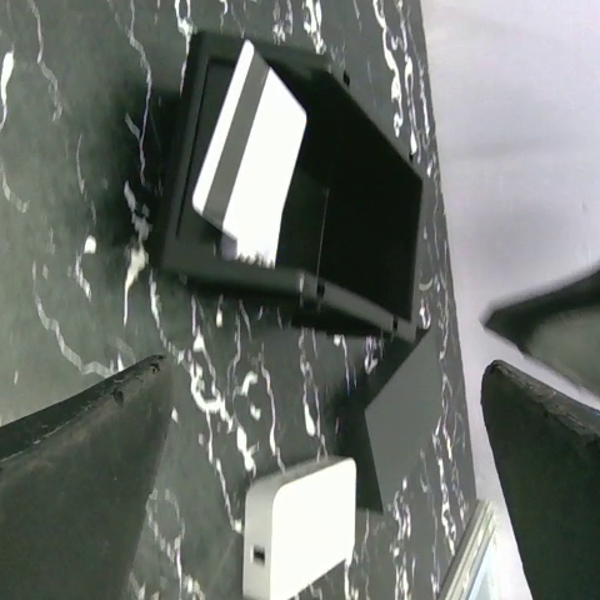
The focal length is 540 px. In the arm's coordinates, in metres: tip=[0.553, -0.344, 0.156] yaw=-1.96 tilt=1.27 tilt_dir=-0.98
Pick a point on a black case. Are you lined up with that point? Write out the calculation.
Black case: at (368, 224)
Spot straight below the gripper: (33, 355)
Error right in the picture: about 0.211 m
Error up in the picture: about 0.083 m
Picture right, in the arm's axes = (cos(yaw), sin(yaw)) = (cos(-1.96), sin(-1.96)) = (-0.379, -0.925)
Picture up, in the arm's axes = (-sin(yaw), cos(yaw)) = (0.925, -0.379)
Move = error right * picture right + error up * picture up = 0.211 * (-0.379, -0.925) + 0.083 * (0.925, -0.379) = (-0.003, -0.227) m
New position = tip + move = (0.553, -0.344) + (-0.003, -0.227) = (0.550, -0.571) m
Length of the move = sqrt((-0.003)^2 + (-0.227)^2) = 0.227 m
Lined up (within 0.02 m)? 0.227 >= 0.02, so no
